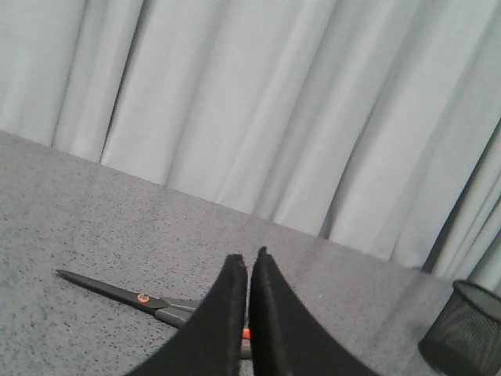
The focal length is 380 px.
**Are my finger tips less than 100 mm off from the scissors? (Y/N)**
N

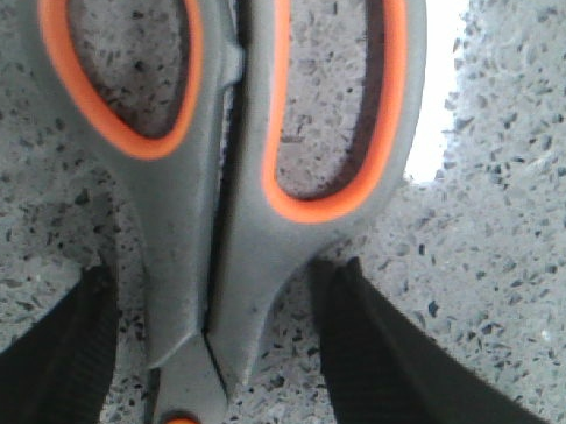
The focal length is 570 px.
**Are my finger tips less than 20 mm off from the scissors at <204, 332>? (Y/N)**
Y

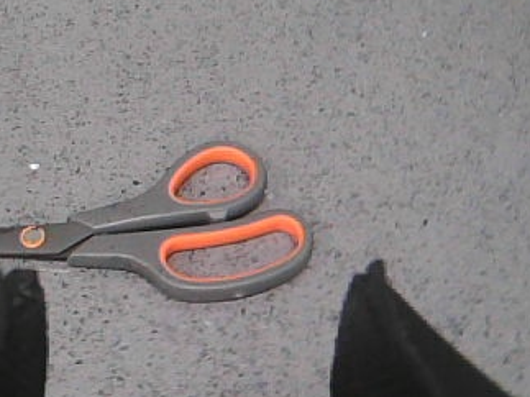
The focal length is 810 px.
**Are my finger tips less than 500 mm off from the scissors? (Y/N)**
Y

